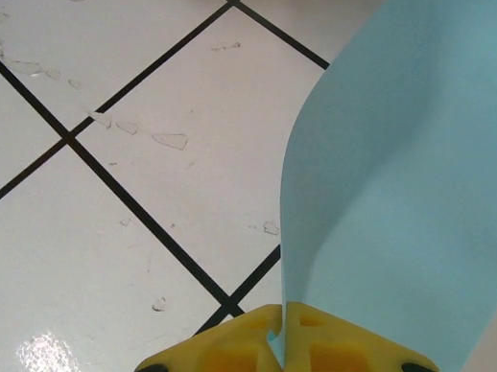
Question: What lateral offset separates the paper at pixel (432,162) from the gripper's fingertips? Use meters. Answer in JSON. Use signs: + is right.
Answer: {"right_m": 0.060}

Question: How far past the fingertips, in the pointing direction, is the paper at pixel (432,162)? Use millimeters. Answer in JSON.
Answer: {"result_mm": 68}

